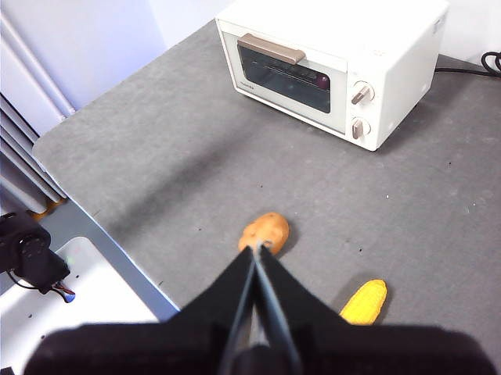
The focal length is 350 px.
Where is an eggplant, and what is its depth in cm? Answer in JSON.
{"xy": [322, 80], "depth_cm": 60.2}
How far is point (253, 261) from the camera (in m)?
0.113
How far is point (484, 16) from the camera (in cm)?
68.5
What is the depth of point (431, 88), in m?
0.746
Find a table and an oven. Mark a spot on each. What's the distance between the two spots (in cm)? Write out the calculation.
Table: pixel (196, 155), depth ≈ 74.2 cm
Oven: pixel (391, 47), depth ≈ 52.6 cm
Gap across the image ≈ 35.5 cm
Depth gap = 74.2 - 52.6 = 21.6 cm
Distance = √(gap across the image² + depth gap²) = √(35.5² + 21.6²) = 41.6 cm
